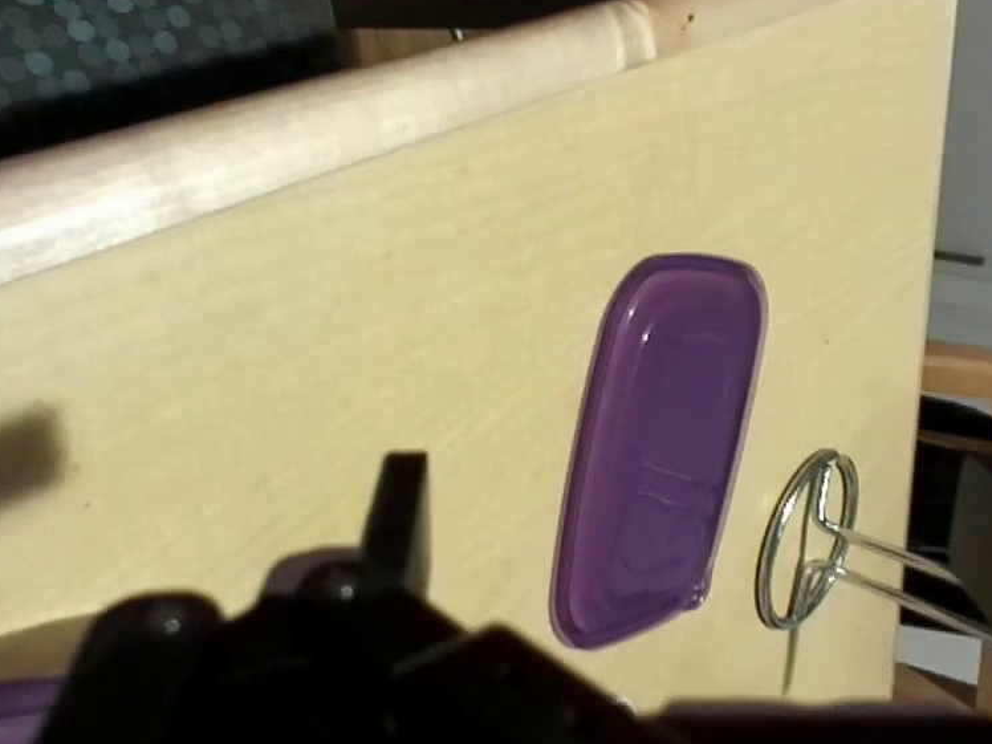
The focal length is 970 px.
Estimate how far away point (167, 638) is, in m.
0.103
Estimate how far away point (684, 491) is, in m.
0.538
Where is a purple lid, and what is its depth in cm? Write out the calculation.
Position in the image: (674, 368)
Edges: (612, 642), (699, 256)
Apparent size = sqrt((699 - 612)^2 + (642 - 256)^2) = 396 px
Actual size ≈ 21.1 cm
Distance from the camera = focal length * actual size / apparent size = 970 * 21.1 / 396 = 51.7 cm
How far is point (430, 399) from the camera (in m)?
0.393
